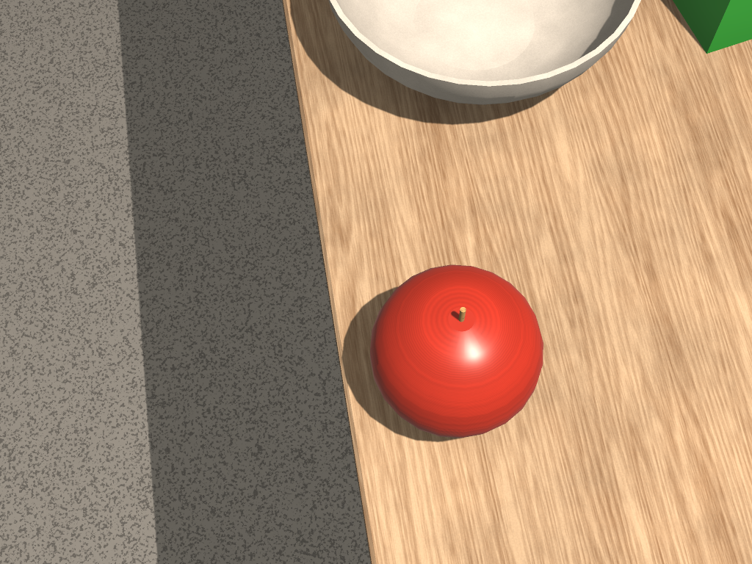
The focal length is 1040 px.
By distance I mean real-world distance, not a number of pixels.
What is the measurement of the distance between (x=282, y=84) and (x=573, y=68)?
124.1 cm

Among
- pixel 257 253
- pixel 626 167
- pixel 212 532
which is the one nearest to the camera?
pixel 626 167

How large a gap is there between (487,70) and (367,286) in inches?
5.84

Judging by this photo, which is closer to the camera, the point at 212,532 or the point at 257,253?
the point at 212,532

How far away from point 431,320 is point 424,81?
5.48 inches

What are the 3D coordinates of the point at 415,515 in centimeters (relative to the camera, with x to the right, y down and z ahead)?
(1.8, 10.9, 48.5)

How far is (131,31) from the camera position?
5.790ft

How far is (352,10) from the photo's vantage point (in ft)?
1.902

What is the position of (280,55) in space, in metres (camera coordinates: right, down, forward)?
(-0.160, -0.378, 1.742)

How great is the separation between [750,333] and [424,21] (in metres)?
0.251

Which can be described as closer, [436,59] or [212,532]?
[436,59]

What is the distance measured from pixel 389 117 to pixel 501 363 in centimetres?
19.0

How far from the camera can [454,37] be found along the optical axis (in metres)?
0.599

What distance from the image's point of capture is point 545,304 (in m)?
0.531

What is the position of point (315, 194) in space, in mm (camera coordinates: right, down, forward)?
(-33, -47, 561)

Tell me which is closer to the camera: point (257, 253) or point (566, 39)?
point (566, 39)

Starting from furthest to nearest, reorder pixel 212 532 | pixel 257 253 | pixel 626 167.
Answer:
pixel 257 253
pixel 212 532
pixel 626 167

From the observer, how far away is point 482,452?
1.635 feet

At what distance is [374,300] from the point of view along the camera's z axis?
533 mm

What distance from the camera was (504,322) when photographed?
451 mm

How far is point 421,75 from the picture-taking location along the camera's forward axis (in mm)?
519

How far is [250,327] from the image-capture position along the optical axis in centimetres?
153.1

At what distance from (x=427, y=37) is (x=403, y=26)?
0.016 m
